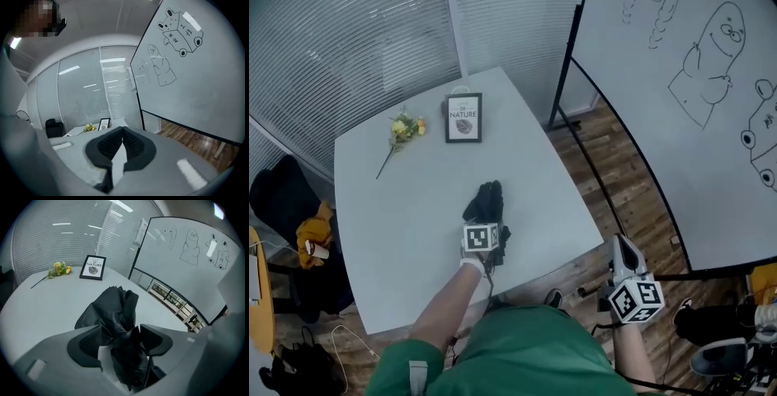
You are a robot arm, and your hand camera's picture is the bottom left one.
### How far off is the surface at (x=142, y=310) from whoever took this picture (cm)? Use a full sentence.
The z-distance from the camera to the surface at (x=142, y=310) is 24 cm.

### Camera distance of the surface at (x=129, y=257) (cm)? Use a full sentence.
Along the camera's viewing axis, the surface at (x=129, y=257) is 89 cm out.

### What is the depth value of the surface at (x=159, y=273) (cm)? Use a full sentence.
The camera sees the surface at (x=159, y=273) at a depth of 58 cm.

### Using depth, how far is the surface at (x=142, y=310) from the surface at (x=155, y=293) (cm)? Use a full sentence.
A straight line from the surface at (x=142, y=310) to the surface at (x=155, y=293) would be 253 cm long.

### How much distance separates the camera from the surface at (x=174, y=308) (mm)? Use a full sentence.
The range from the camera to the surface at (x=174, y=308) is 2052 mm.

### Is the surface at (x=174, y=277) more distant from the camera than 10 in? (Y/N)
Y.

